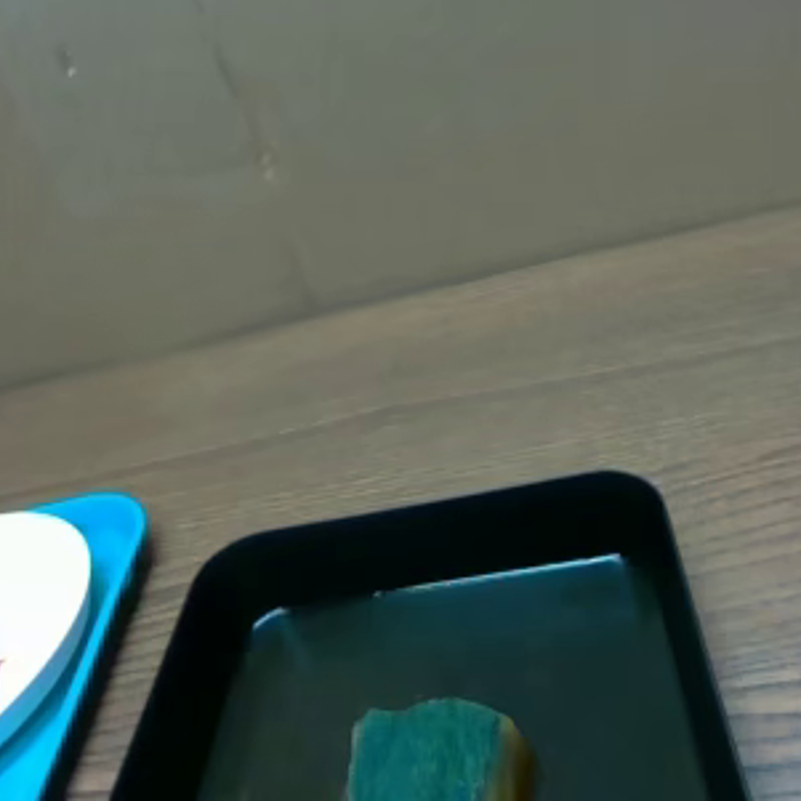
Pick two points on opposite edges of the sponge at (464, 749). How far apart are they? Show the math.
True span ≈ 5.5 cm
Endpoints: (349, 749), (530, 749)
Span in pixels = 530 − 349 = 181 px
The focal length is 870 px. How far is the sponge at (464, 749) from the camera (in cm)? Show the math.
Distance = focal length × true span ÷ span in pixels = 870 × 5.5 ÷ 181 = 26.4 cm
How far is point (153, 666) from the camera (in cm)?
36.8
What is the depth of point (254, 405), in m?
0.554
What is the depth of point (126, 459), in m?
0.541
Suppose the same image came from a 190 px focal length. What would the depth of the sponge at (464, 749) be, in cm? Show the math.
Distance = focal length × true span ÷ span in pixels = 190 × 5.5 ÷ 181 = 5.8 cm
